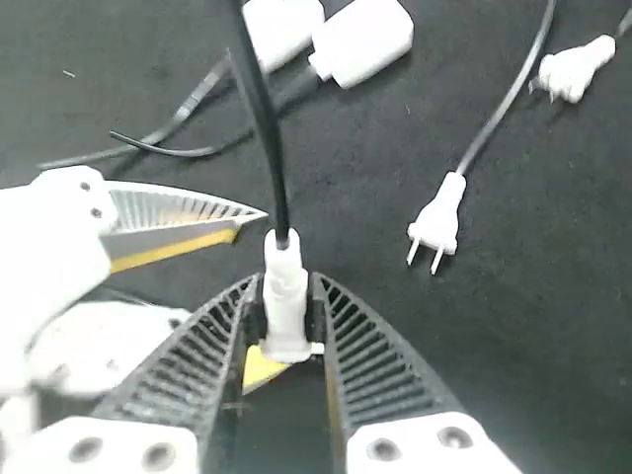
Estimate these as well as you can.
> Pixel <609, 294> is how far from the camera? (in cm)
approximately 21.3 centimetres
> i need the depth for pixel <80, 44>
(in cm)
approximately 29.9 centimetres
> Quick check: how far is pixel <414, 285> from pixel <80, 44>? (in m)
approximately 0.265 metres
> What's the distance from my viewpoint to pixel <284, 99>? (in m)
approximately 0.265 metres
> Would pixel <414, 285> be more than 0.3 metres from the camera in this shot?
no
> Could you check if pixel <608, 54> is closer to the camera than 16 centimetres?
no
